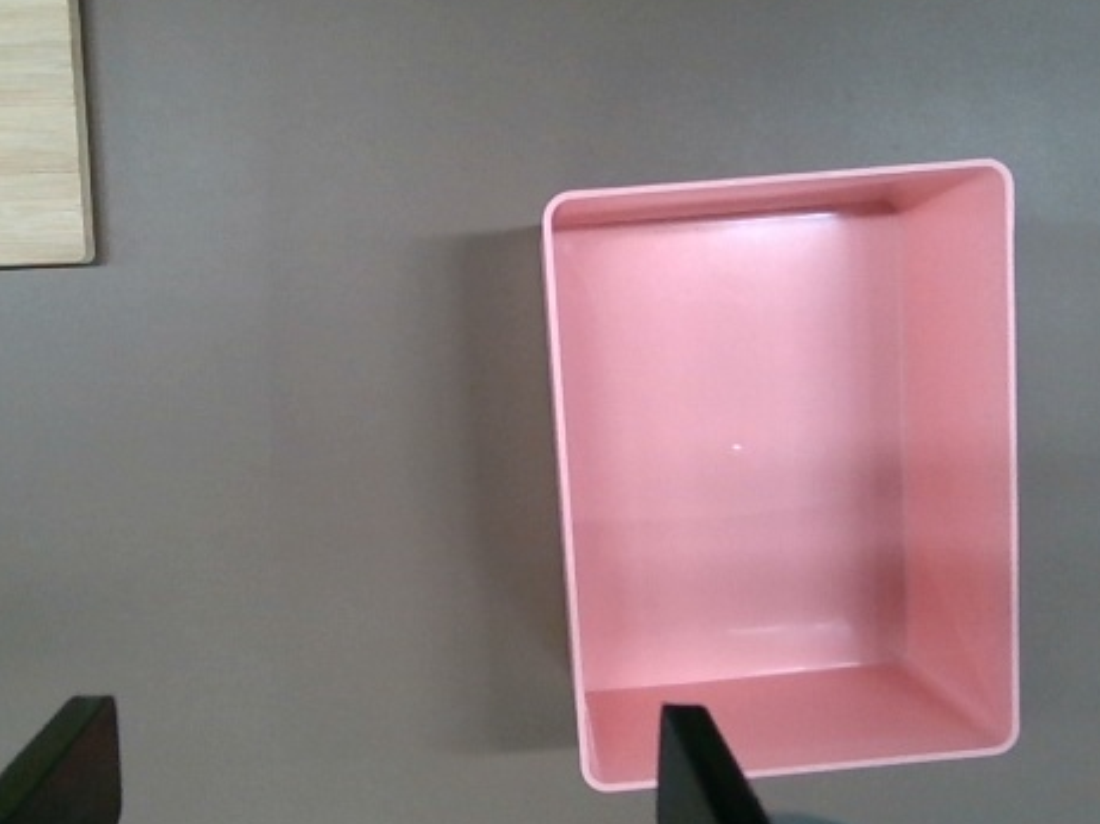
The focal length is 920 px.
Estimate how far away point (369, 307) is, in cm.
56.6
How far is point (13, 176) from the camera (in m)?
0.54
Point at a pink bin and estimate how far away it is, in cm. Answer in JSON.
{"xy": [787, 347], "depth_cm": 57.4}
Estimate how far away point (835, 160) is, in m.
0.56
